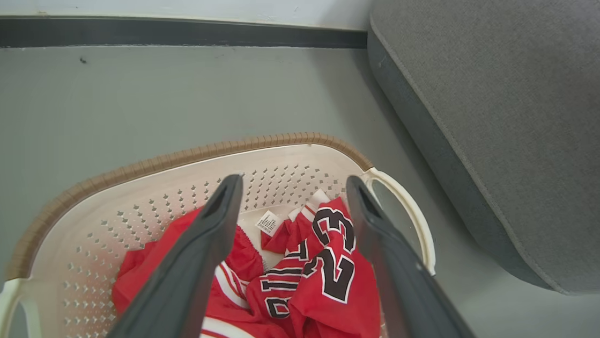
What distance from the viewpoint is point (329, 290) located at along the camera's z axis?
25.9 cm

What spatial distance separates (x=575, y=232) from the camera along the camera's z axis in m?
0.287

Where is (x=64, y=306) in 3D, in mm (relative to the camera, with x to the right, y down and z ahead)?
(-157, 92, 160)

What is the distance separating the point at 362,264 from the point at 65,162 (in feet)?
1.233

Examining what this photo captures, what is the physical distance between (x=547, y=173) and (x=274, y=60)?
45.1cm

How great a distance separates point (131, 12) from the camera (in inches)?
15.10

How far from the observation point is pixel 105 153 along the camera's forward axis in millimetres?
325

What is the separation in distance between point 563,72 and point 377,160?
26.7 cm

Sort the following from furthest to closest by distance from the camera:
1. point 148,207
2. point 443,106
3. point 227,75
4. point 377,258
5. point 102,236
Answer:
point 227,75, point 443,106, point 148,207, point 102,236, point 377,258

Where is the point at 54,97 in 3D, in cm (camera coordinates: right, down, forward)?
(-33.2, -9.8, 33.3)

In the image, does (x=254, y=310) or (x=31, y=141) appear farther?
(x=31, y=141)

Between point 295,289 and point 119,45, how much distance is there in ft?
1.487

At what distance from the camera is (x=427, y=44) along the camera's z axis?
398 mm

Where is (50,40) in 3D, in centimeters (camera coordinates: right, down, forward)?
(-36.8, -19.0, 35.9)

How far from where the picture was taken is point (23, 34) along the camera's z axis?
339mm

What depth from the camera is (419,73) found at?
0.418 meters

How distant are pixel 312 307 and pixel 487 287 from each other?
38.6 cm

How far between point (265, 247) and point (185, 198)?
4.92 inches

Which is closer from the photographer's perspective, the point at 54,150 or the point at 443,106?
the point at 54,150

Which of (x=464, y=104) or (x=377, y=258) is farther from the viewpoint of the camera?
(x=464, y=104)

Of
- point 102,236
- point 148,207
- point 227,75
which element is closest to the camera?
point 102,236

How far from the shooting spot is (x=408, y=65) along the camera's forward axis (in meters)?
0.431

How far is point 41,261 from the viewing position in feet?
0.480
